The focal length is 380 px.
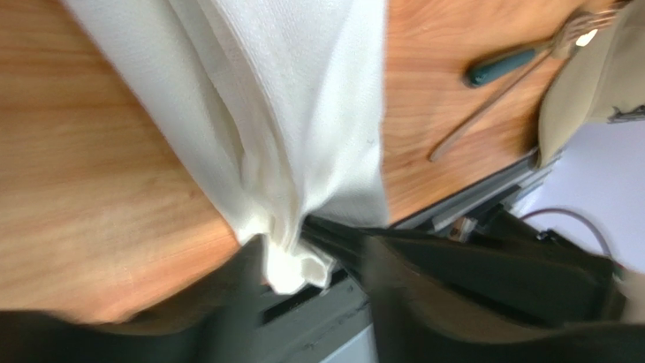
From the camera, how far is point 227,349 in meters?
0.119

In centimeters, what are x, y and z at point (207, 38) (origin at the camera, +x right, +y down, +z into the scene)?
(-3.1, -3.9, 10.4)

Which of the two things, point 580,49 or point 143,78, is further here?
point 580,49

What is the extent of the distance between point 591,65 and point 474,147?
0.544 ft

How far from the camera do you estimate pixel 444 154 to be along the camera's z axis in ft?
0.979

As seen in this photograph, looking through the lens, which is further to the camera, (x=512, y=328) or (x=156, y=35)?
(x=156, y=35)

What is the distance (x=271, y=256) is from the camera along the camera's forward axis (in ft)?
0.609

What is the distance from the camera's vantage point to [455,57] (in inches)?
8.86

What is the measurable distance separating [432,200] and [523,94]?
0.129 m

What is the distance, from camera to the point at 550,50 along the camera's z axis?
12.77 inches

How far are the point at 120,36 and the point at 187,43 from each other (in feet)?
0.054

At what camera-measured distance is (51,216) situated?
0.361 feet

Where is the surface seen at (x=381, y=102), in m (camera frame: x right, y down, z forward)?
(0.026, -0.035, 0.173)

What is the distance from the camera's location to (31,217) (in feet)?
0.349

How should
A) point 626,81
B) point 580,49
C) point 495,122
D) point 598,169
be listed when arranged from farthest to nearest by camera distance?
point 598,169
point 626,81
point 580,49
point 495,122

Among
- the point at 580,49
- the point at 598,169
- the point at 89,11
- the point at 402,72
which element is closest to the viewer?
the point at 89,11

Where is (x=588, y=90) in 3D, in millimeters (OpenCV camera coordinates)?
(275, -94, 398)

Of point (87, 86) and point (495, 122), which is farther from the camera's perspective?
point (495, 122)

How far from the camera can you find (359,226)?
21.6 cm

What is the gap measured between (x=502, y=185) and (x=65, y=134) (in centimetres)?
49.1

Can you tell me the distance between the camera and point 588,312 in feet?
0.454

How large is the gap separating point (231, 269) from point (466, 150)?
0.259m
